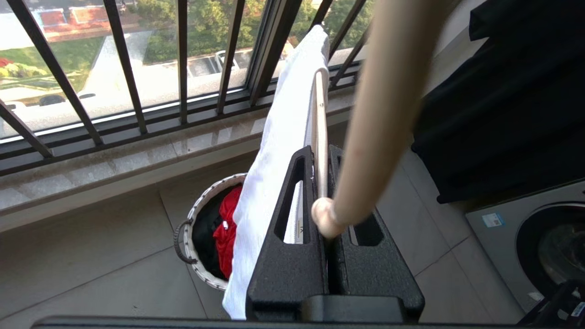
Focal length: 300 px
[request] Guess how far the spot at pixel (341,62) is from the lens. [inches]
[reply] Roughly 39.1 in
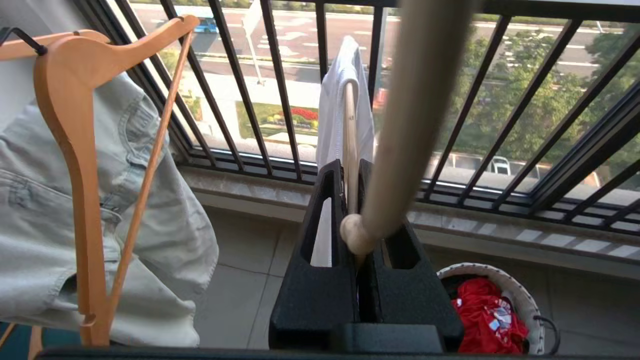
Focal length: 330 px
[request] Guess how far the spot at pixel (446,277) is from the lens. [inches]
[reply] Roughly 37.8 in
